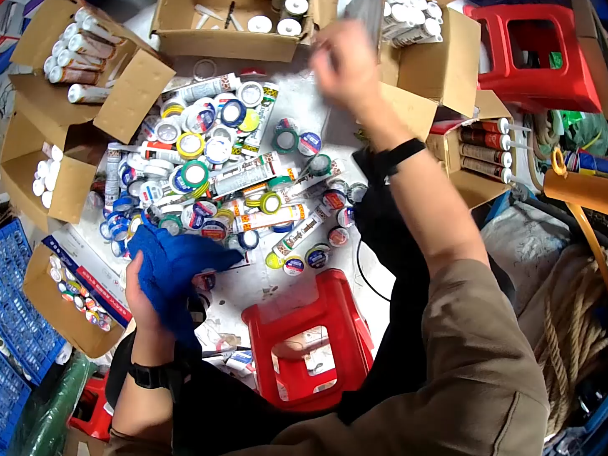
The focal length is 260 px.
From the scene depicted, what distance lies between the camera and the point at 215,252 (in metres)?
0.342

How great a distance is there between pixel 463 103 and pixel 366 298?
790mm

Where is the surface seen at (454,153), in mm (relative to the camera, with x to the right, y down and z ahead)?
(550, -262, 782)

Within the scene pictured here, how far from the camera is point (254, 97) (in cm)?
58.4

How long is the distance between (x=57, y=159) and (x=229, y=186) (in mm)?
476

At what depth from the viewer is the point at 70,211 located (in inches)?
18.01

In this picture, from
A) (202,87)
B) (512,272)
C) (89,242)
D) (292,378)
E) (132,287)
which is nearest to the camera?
(132,287)

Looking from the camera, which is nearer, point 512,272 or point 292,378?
point 512,272

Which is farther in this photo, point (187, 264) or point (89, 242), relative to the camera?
point (89, 242)

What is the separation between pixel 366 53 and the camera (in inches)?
9.93

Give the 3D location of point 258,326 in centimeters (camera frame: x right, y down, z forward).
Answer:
(-14.6, 32.9, 80.4)

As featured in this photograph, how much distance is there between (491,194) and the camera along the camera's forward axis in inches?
24.88

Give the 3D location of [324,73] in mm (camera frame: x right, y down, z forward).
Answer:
(30, -191, 277)

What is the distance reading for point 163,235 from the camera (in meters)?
0.301

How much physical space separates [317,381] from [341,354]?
488mm

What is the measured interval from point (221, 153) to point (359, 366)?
65.0cm

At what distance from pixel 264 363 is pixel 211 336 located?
1.194ft

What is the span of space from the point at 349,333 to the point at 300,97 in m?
0.676

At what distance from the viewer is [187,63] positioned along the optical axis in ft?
1.760

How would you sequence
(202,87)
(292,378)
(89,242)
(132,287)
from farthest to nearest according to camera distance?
(292,378), (89,242), (202,87), (132,287)

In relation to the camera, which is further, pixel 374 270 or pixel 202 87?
pixel 374 270

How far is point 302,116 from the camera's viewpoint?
66.6 centimetres

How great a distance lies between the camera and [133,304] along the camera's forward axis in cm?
26.5
